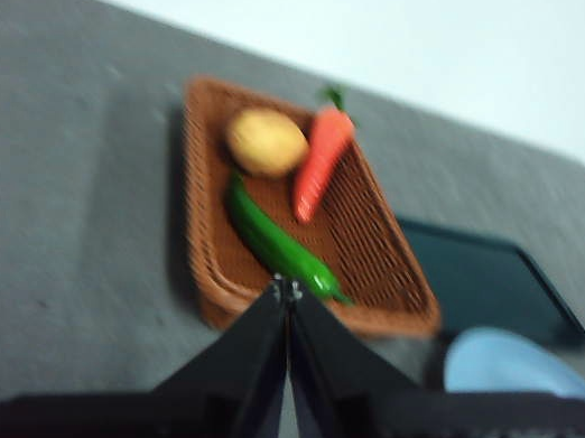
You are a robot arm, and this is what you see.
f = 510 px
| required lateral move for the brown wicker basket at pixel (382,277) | Right. |
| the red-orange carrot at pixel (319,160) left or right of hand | Right. |
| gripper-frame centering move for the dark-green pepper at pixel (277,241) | Left by 1 centimetre, down by 11 centimetres. |
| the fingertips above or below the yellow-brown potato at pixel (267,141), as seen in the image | Below. |
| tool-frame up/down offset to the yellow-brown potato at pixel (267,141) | Down by 5 centimetres. |
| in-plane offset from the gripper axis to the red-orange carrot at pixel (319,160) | Right by 3 centimetres, down by 8 centimetres. |
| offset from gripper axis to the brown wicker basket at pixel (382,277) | Right by 8 centimetres, down by 15 centimetres. |
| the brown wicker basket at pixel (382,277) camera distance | 43 centimetres. |
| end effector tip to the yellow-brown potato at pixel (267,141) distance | 36 centimetres. |
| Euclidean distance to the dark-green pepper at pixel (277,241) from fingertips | 28 centimetres. |
